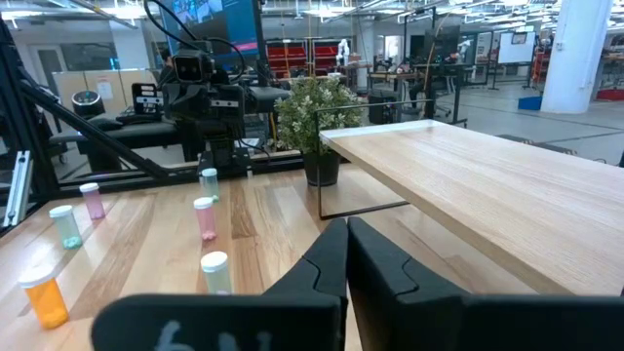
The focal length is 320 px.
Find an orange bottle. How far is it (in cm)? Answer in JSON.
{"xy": [37, 279], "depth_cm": 31.6}
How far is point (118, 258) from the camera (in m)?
0.444
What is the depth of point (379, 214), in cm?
54.2
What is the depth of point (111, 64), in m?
3.716
